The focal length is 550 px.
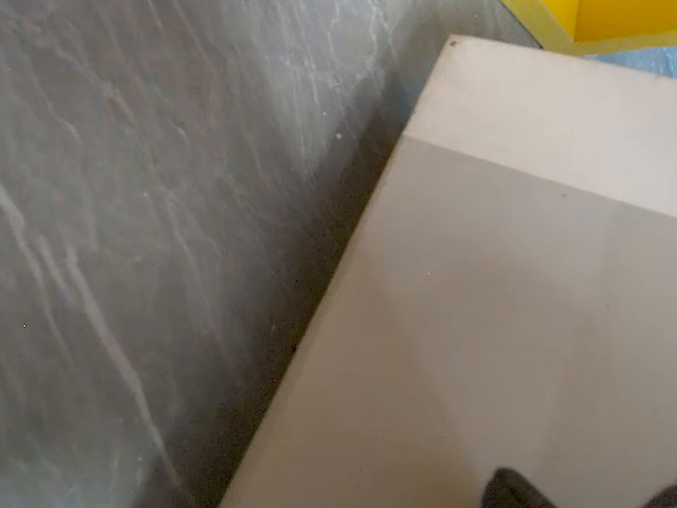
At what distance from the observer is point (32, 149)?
9.1 cm

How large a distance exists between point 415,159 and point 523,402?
0.177 feet

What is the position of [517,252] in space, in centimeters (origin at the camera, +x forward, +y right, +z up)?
(12.5, 3.5, 0.1)

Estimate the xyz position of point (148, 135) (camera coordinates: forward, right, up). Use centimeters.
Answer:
(10.8, -4.0, 2.3)

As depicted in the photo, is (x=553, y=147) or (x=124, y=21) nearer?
(x=124, y=21)

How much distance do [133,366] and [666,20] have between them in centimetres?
21.8

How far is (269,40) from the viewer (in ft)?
0.425

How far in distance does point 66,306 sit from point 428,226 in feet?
0.259

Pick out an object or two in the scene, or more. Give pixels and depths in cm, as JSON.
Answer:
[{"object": "white book", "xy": [577, 261], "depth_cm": 12.2}]

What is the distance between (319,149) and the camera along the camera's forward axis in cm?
14.9

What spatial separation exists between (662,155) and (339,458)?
0.088 m

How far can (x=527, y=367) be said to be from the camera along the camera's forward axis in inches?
4.56

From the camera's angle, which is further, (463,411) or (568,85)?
(568,85)

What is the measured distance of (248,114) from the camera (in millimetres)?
128

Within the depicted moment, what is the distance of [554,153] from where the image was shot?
13.2cm

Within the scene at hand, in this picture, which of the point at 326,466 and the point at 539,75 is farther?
the point at 539,75

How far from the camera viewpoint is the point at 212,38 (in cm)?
11.7

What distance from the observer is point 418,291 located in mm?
125
